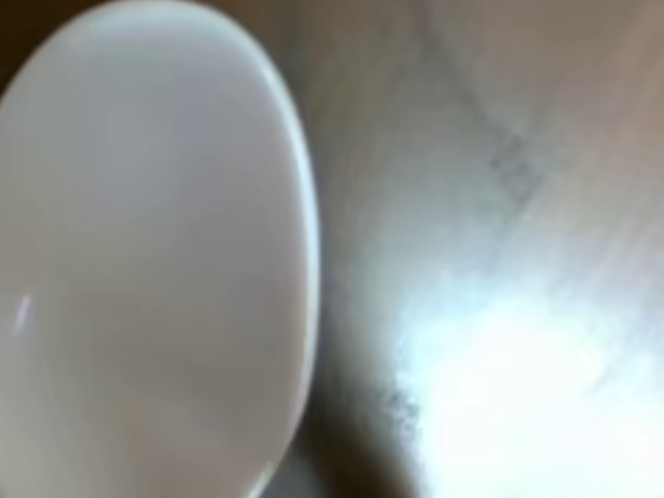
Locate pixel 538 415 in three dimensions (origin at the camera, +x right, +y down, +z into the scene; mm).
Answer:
(20, 17, 98)

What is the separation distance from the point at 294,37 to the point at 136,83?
0.014 m

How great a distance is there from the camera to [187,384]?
8.6 cm

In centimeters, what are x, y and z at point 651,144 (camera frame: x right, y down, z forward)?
(2.8, -0.9, 9.1)

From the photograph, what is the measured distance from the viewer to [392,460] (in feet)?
0.313

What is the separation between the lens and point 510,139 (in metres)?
0.087

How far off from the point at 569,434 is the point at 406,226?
2.9 cm

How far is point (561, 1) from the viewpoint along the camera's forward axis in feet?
0.278

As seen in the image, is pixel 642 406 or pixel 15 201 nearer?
pixel 15 201

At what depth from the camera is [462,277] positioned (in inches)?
3.57

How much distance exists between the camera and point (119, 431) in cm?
8.5

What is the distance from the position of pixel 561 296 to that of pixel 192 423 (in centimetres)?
3.7

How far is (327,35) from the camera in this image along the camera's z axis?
0.080m

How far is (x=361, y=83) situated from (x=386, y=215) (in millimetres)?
12

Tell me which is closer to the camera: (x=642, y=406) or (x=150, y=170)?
(x=150, y=170)

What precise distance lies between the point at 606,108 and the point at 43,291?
0.053m

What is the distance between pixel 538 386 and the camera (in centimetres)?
9.7

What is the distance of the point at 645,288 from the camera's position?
0.096 m

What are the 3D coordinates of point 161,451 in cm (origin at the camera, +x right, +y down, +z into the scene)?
(-1.6, 2.0, 8.7)
